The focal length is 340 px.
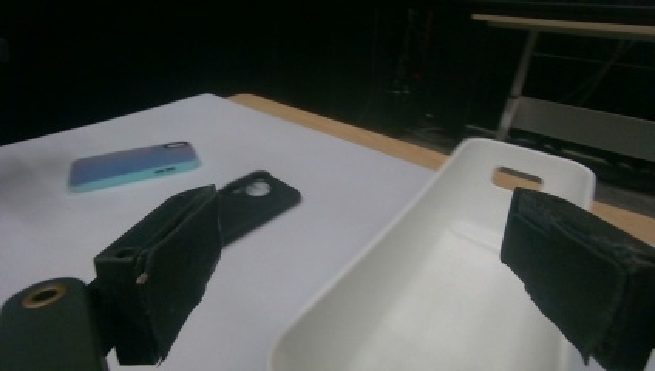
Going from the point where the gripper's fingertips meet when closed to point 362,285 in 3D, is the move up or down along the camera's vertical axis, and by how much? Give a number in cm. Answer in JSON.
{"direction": "down", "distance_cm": 5.0}

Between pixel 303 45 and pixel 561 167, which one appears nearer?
pixel 561 167

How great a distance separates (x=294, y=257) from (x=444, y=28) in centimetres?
188.3

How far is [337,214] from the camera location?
1.180 ft

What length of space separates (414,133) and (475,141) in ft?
6.009

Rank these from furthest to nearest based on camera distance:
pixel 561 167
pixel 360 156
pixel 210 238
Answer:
pixel 360 156, pixel 561 167, pixel 210 238

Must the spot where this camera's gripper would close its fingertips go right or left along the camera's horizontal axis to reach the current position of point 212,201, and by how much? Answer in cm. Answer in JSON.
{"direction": "left", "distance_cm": 3.9}

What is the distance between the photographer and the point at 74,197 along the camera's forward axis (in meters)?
0.379

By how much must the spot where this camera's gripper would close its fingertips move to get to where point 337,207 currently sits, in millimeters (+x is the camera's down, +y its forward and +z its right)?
(19, 258, 3)

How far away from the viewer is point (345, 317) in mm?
185

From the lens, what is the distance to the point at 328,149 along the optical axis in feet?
1.606

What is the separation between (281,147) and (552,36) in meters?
1.562

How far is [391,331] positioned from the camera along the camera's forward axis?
0.240 m

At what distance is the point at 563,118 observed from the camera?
1424 millimetres

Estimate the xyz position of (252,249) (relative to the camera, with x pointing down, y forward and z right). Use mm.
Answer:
(61, 312, -69)

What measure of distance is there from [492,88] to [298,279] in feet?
6.108

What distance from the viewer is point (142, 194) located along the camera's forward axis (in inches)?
15.16

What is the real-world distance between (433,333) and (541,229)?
0.187 metres

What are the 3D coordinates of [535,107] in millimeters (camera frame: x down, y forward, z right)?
(-340, 1473, 921)

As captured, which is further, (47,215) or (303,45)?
(303,45)

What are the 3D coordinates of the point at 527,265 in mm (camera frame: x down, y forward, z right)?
(21, 85, 51)

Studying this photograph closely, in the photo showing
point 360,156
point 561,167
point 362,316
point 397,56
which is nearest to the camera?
point 362,316

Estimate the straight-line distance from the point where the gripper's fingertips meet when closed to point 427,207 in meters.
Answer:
0.148

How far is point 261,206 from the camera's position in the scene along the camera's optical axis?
35.2 cm

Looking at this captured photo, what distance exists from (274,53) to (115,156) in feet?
4.203

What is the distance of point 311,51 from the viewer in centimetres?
154.7
